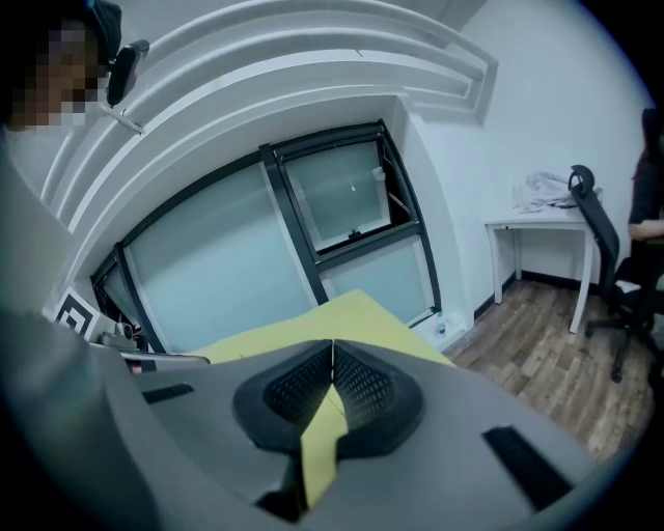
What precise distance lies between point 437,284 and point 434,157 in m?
0.864

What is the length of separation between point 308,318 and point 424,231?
95.8 centimetres

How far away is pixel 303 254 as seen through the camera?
2.953 feet

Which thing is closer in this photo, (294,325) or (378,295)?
(294,325)

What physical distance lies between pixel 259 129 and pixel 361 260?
0.979 meters

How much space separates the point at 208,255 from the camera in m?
0.838

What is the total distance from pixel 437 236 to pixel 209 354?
1363mm

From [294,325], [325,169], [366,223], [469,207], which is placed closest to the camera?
[294,325]

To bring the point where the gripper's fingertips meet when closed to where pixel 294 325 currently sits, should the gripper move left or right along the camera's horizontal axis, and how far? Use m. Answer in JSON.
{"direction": "left", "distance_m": 0.139}

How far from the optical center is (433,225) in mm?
920

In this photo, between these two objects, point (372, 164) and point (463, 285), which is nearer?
point (463, 285)

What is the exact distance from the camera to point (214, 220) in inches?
32.53

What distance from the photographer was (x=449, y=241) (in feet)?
2.731

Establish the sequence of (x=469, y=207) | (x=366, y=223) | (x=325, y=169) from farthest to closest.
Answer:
(x=366, y=223) > (x=325, y=169) > (x=469, y=207)

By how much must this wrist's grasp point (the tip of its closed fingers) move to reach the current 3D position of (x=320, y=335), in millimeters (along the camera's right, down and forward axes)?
(-33, 152, 320)

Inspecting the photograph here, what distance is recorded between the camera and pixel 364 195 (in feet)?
3.824

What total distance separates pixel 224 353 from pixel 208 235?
29.23 inches

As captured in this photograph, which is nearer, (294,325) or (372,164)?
(294,325)

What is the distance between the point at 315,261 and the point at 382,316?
1.906 ft

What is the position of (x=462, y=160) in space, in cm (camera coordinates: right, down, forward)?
(88.3, -71.7, 77.5)

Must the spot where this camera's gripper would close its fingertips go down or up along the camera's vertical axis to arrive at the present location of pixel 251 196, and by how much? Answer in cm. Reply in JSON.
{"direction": "up", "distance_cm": 47.6}

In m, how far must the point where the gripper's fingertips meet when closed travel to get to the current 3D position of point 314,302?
0.892

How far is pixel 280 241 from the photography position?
935 mm

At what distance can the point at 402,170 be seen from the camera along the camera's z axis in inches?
38.06

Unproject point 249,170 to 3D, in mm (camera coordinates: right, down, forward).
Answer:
(-540, -600, 842)

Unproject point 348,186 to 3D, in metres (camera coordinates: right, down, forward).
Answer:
(0.107, -0.593, 1.111)

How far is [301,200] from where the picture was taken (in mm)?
1069
